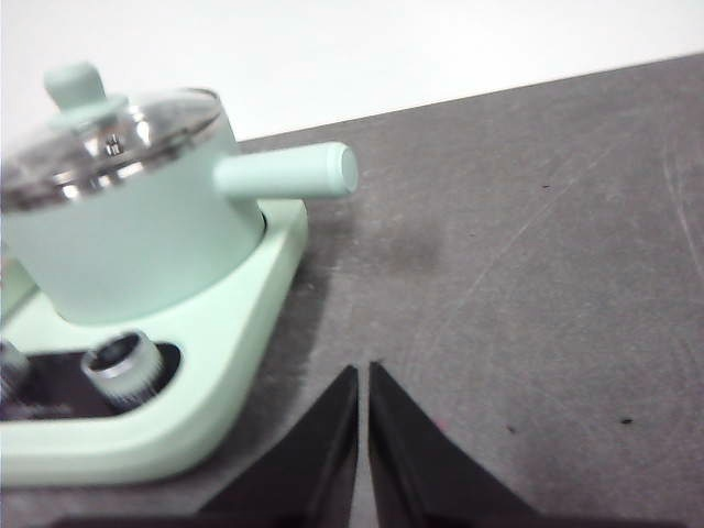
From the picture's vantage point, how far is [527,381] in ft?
0.872

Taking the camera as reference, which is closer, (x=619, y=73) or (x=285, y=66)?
(x=619, y=73)

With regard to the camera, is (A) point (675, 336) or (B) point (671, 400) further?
(A) point (675, 336)

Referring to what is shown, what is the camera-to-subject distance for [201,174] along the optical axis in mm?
289

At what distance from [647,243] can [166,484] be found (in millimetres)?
331

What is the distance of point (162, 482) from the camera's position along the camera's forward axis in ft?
0.873

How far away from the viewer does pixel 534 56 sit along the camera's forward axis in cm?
64.2

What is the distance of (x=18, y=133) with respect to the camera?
0.788m

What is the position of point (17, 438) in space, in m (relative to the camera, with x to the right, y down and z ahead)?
(-0.167, 0.086, 0.241)

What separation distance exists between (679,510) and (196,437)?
0.683ft

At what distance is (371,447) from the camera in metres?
0.114

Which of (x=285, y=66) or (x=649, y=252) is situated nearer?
(x=649, y=252)

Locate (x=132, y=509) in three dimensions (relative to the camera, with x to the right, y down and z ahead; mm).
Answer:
(-117, 127, 256)

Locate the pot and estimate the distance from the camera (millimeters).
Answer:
(138, 231), 275 millimeters

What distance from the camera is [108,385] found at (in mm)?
237

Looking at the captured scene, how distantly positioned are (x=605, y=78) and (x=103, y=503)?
66.3 centimetres

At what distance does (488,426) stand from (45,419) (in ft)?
0.721

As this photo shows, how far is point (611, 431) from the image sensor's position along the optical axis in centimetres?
23.1
